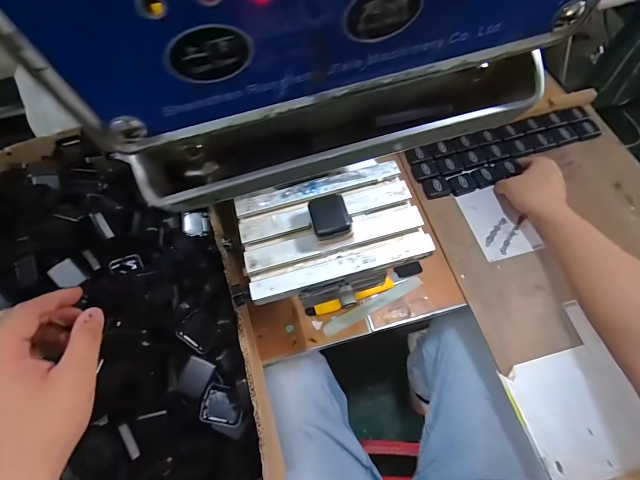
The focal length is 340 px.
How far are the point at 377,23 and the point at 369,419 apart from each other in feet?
3.776

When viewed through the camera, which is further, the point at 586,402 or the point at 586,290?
the point at 586,402

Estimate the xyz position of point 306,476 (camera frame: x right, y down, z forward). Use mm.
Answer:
(-19, 331, 478)

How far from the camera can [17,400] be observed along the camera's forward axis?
0.249m

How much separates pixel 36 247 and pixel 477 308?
23.90 inches

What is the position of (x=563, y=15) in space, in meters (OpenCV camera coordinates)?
(0.081, -0.075, 0.113)

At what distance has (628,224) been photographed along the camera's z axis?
0.572 meters

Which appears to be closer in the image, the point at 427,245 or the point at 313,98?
the point at 313,98

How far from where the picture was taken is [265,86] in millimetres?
107

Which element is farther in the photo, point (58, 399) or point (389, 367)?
point (389, 367)

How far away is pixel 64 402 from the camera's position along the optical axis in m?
0.265

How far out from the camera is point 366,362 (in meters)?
1.110

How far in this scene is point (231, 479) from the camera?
1.272 feet

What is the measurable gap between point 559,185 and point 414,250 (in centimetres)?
32.9

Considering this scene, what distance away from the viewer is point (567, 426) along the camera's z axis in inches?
17.80

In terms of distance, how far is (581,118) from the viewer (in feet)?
2.152

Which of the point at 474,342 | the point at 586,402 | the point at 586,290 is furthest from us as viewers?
the point at 474,342

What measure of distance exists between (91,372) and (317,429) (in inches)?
13.75

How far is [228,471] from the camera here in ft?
1.272

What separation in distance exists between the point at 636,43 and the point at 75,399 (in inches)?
64.37

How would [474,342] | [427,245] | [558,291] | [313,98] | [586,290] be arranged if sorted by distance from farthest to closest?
[474,342], [558,291], [586,290], [427,245], [313,98]

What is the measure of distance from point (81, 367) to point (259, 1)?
1.032 feet

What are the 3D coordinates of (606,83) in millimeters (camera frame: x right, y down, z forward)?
(1029, -561, 1225)
